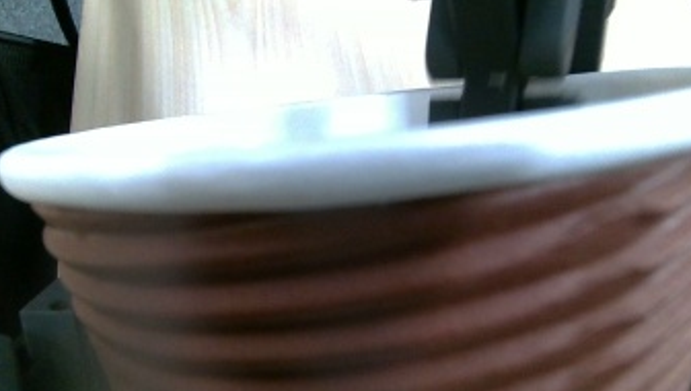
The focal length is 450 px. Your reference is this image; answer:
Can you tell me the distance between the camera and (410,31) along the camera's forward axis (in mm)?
291

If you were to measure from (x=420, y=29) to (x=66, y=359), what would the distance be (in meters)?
0.278

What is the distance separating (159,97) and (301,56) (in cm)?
8.1

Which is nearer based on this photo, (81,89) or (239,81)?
(81,89)

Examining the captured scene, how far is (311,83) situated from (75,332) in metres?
0.185

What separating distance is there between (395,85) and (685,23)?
0.408m

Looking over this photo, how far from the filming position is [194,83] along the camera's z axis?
207 millimetres

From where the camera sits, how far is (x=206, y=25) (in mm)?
224

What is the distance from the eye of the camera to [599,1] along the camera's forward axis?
0.101m

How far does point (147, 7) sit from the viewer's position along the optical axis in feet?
0.699

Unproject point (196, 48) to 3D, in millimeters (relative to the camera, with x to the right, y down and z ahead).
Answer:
(-73, -72, 216)

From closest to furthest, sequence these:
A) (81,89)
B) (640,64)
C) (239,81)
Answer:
(81,89) → (239,81) → (640,64)

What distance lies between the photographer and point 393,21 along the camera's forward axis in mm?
289

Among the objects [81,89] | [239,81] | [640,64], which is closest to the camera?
[81,89]

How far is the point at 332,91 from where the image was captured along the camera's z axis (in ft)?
0.790

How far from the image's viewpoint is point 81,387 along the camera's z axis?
0.077 metres

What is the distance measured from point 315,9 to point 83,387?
0.778 ft

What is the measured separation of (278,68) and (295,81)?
0.011 m

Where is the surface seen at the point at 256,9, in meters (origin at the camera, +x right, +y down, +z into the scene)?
(-0.049, -0.101, 0.243)

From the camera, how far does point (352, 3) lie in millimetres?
279

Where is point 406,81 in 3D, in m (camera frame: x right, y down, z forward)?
(0.035, -0.067, 0.270)

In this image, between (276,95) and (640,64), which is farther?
(640,64)

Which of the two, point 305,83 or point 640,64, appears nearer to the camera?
point 305,83
